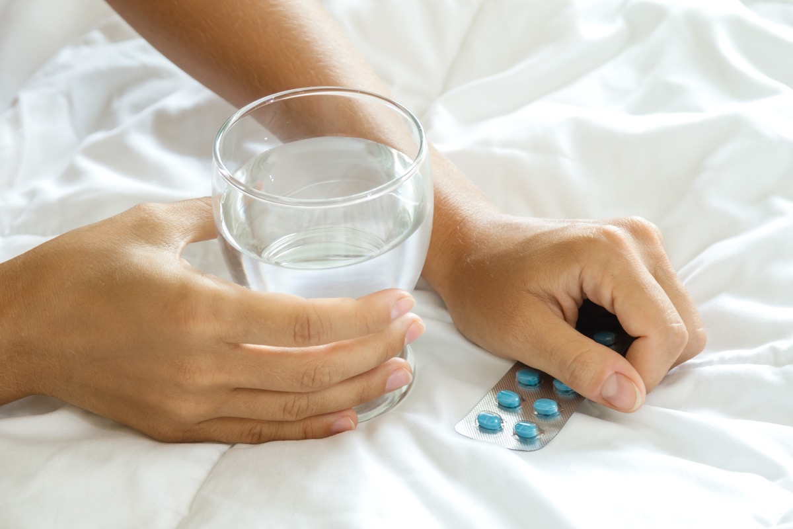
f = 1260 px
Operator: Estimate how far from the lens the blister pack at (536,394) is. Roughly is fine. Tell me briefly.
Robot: Close to 50 centimetres.
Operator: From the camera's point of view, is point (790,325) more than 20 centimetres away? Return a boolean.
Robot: true
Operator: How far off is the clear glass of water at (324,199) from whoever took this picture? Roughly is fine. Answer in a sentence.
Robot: It's 44 centimetres away.
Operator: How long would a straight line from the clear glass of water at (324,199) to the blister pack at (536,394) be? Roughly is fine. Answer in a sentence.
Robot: It comes to 13 centimetres.
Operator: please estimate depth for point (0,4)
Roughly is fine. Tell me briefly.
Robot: 73 centimetres from the camera.
